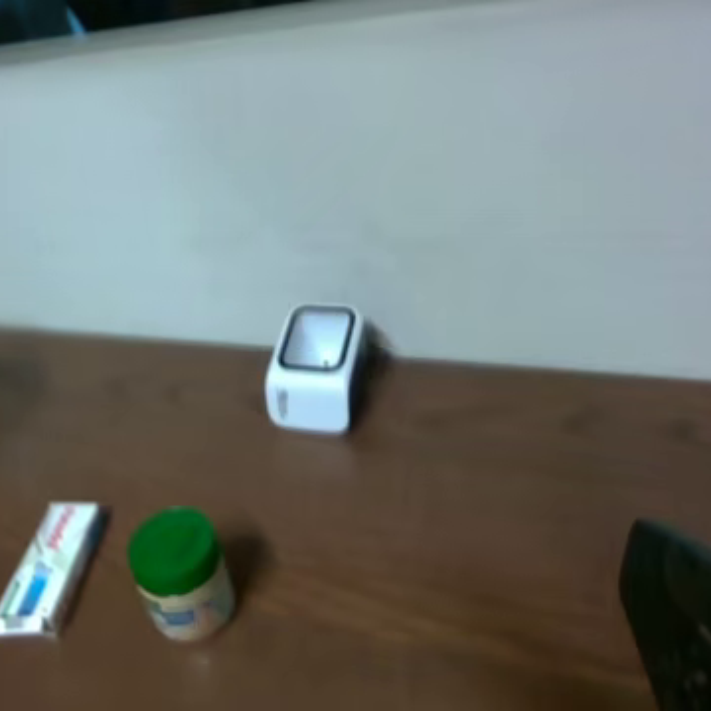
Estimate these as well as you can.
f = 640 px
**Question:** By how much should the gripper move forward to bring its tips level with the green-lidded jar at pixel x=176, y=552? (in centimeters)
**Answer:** 28.8 centimeters

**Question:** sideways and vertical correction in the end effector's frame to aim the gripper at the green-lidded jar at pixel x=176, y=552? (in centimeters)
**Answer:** Left by 7.8 centimeters, down by 25.1 centimeters

